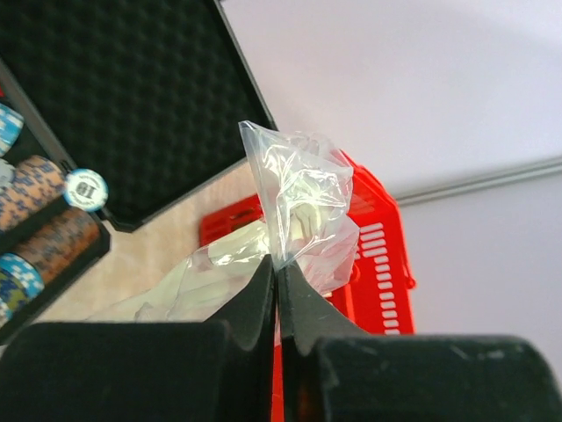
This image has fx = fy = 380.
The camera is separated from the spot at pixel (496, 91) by 71.7 centimeters.
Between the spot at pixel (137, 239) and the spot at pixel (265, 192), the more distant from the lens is the spot at pixel (137, 239).
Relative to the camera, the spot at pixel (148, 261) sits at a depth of 47.5 centimeters.
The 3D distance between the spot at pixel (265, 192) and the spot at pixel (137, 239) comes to 37.1 centimeters.
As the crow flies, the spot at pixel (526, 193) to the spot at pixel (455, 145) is 24.5 centimeters.
